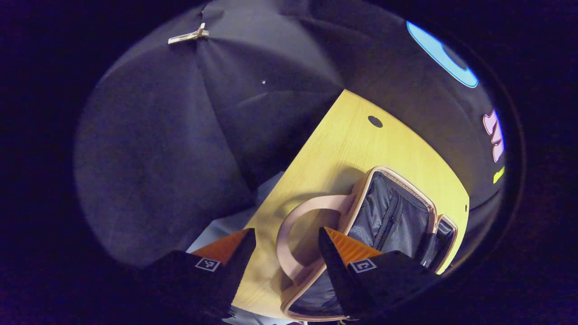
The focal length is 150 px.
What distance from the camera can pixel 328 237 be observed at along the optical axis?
0.373 feet

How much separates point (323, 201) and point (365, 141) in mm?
243

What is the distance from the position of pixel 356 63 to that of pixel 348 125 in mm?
263

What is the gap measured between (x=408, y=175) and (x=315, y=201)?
0.311 meters

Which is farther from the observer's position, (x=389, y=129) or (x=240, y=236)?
(x=389, y=129)

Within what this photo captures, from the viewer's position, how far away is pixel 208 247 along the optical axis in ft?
0.271

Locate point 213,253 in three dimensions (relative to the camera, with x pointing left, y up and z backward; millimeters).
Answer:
(54, -73, -75)

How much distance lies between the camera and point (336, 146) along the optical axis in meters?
0.314

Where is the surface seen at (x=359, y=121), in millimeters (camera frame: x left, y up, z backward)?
(-209, 145, -372)

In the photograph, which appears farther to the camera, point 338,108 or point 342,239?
point 338,108

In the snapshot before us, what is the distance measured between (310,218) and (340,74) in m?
0.533

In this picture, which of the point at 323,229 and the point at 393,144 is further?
the point at 393,144

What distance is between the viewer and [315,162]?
0.286m

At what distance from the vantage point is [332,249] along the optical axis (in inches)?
3.66

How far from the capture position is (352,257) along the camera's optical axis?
0.073 m

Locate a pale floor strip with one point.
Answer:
(235, 221)

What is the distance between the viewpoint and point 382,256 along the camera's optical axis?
0.061 m

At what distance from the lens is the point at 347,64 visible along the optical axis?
0.343m
